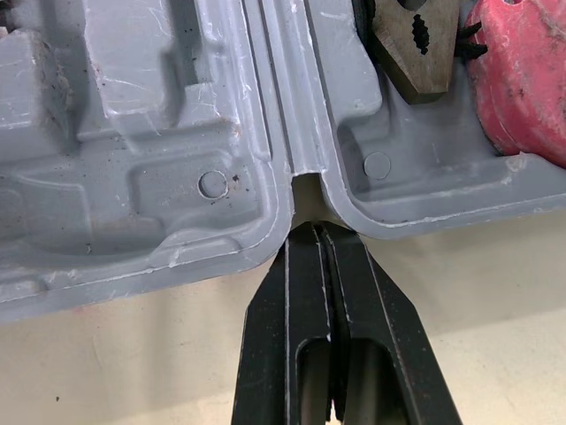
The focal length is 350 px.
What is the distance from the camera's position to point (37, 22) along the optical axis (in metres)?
0.10

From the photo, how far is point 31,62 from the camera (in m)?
0.09

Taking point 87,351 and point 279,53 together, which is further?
point 87,351

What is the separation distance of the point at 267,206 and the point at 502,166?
6.5cm

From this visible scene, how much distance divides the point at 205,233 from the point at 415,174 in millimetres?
63

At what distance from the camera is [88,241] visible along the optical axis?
97 millimetres

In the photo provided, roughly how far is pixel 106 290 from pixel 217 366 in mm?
54

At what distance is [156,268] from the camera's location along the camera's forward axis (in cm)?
7.8

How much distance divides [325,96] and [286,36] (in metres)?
0.02

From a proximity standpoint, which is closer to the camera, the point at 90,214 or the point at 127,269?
the point at 127,269

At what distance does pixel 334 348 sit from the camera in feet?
0.20

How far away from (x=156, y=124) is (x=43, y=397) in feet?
0.31

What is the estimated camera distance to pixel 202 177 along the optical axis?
0.10 m

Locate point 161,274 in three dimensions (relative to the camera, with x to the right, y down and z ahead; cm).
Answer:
(-2.8, 1.4, 7.8)

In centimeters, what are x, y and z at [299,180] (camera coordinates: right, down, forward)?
(0.4, -0.9, 9.6)

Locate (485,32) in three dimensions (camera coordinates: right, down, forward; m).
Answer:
(0.057, -0.051, 0.096)

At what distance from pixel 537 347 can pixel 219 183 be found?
0.400 ft

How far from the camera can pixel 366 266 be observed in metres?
0.07

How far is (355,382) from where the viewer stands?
0.06 m

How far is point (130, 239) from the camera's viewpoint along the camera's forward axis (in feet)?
0.32
